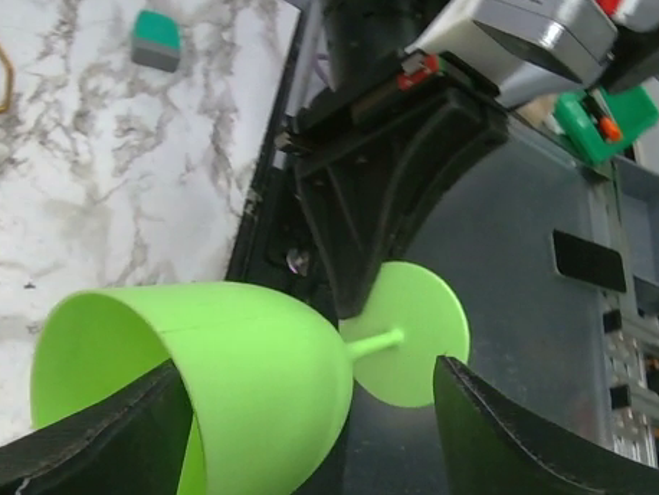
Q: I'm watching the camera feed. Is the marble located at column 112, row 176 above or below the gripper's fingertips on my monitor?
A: above
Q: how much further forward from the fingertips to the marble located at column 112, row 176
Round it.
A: roughly 31 centimeters
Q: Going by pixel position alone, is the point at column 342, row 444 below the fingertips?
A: yes
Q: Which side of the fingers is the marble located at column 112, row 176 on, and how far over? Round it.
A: left 19 centimeters
